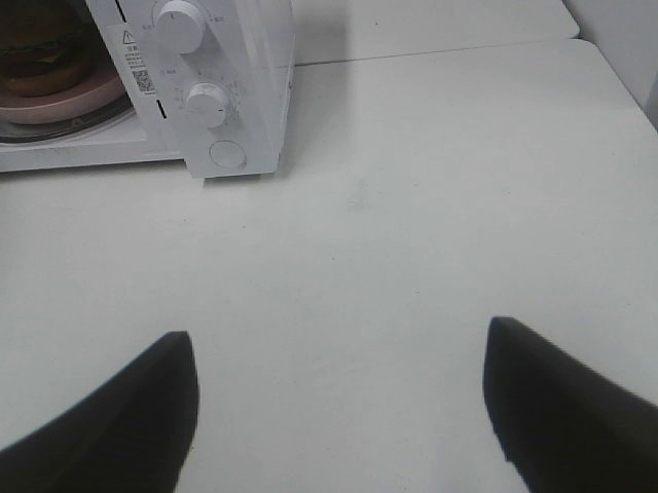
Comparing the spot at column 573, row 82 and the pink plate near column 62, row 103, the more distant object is the spot at column 573, row 82.
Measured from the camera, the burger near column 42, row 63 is fifty-two centimetres away.
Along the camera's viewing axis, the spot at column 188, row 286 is forty-six centimetres out.
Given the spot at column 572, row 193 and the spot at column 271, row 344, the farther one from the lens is the spot at column 572, row 193.
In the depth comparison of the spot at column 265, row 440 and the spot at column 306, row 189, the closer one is the spot at column 265, row 440.
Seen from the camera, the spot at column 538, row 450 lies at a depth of ten centimetres.
